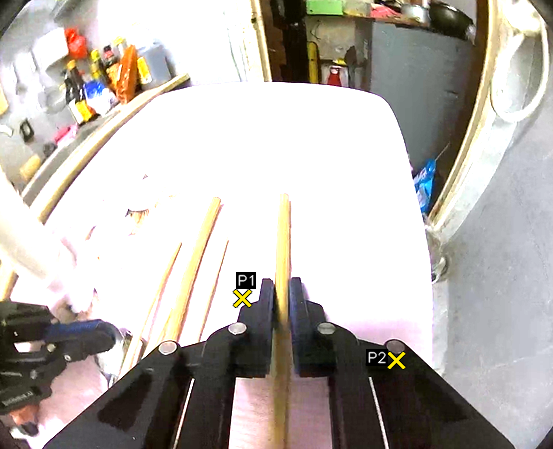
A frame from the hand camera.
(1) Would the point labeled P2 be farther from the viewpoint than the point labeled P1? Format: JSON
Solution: {"answer": false}
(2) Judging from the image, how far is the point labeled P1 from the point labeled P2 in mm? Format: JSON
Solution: {"answer_mm": 89}
